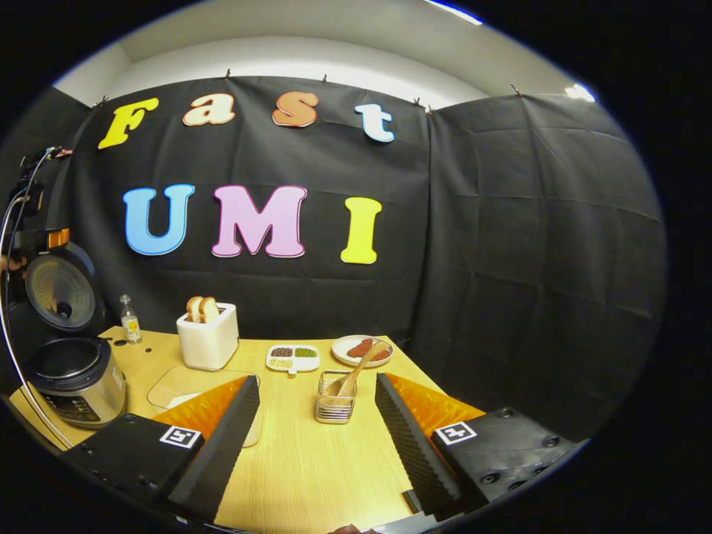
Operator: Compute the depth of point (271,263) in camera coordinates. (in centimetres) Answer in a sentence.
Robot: The estimated depth of point (271,263) from the camera is 86.2 centimetres.
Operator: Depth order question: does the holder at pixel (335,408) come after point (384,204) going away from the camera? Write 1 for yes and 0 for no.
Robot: 0
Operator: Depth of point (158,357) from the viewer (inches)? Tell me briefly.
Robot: In camera coordinates, point (158,357) has a depth of 19.5 inches.
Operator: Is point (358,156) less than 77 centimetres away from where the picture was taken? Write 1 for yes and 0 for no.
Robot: 0
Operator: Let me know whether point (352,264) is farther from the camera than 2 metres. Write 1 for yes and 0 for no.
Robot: 0
